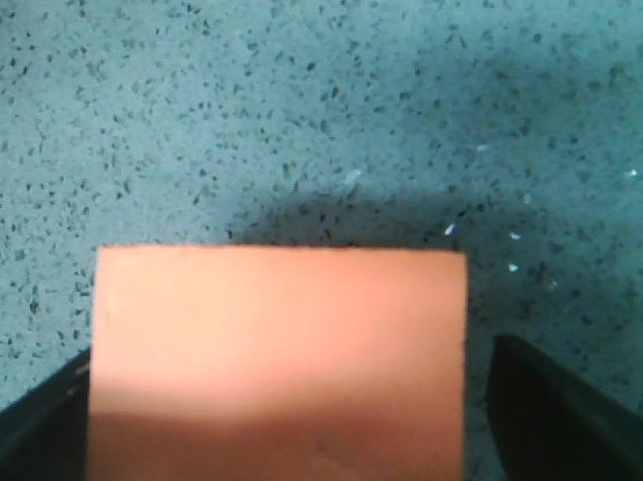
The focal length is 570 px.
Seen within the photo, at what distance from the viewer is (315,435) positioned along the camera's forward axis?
3.40 inches

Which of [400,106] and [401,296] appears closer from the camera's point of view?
[401,296]

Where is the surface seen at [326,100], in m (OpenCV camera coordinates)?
(0.001, -0.038, 0.154)

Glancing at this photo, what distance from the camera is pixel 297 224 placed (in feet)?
0.50

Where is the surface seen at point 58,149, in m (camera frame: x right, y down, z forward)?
(-0.074, -0.026, 0.159)

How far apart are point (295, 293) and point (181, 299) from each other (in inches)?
0.72

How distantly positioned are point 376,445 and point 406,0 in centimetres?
11.8

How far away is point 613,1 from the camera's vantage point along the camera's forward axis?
0.15 meters

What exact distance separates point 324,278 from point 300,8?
0.10 m

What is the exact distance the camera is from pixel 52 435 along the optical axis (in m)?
0.09

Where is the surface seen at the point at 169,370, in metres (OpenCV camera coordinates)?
(-0.024, 0.020, 0.089)

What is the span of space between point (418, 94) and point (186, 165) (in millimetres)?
65

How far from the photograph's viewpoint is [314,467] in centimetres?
8.6

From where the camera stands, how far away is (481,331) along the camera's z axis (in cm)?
14.5

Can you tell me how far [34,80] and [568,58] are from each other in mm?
146

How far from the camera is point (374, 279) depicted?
0.09 metres

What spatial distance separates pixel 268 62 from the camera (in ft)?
0.51

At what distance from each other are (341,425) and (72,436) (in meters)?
0.04

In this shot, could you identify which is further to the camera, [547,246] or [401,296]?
[547,246]

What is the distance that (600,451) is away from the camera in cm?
7.9

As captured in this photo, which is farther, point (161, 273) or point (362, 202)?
point (362, 202)
